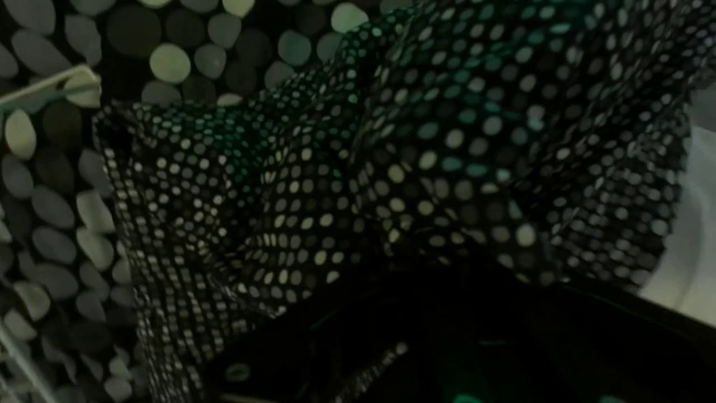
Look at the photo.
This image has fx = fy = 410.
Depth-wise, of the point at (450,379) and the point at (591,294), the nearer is the point at (450,379).
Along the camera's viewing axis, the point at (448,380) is 2.9 inches out.
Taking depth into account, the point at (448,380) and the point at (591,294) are 2.3 inches apart.
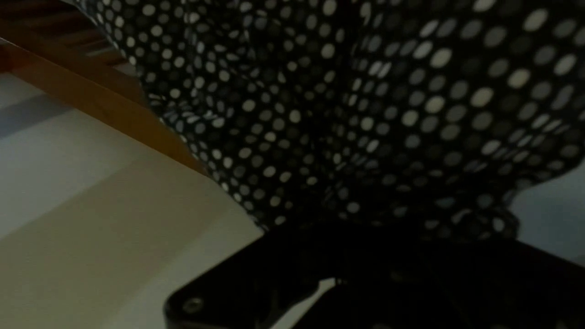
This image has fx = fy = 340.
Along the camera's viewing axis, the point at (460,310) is 3.0 inches out.
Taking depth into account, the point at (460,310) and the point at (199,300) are 2.5 inches apart.
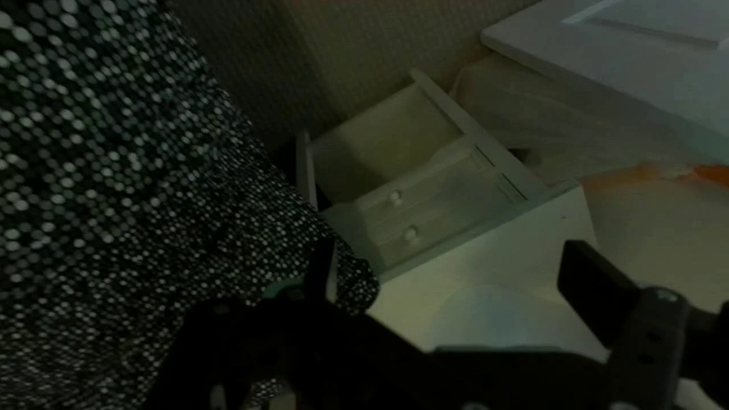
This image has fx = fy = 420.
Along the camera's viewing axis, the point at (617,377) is 3.0 inches out.
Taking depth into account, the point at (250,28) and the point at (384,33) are 13.0 inches apart.
